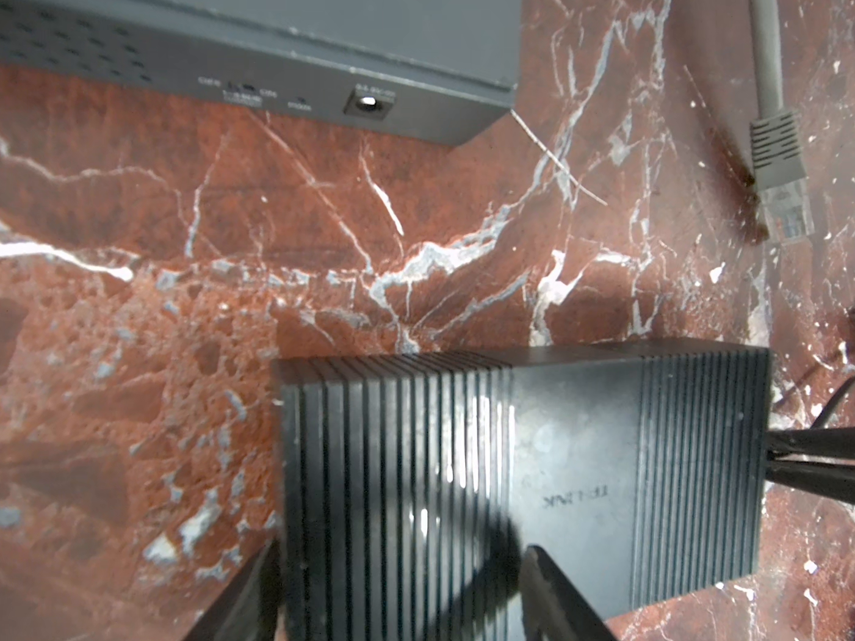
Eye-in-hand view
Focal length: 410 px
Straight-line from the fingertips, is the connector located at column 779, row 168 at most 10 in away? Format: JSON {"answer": true}
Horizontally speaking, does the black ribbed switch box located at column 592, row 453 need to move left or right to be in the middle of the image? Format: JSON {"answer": "left"}
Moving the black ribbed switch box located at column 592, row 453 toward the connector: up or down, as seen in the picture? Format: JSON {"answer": "up"}
